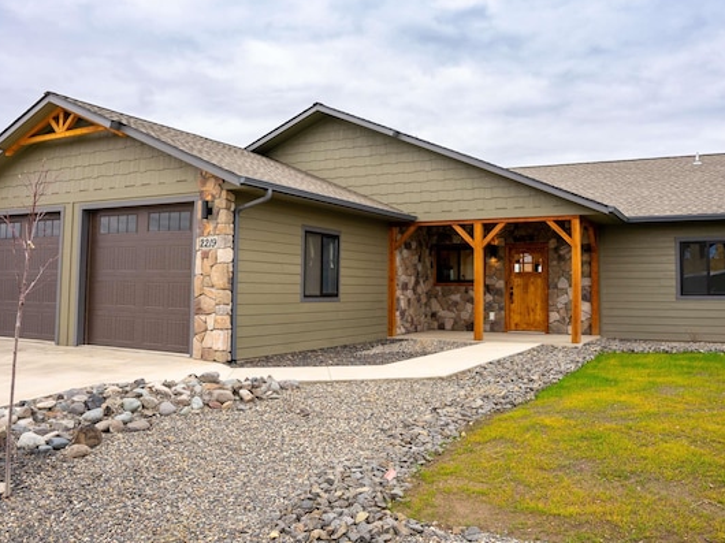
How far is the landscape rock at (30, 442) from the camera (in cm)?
462.5
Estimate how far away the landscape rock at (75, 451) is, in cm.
454.7
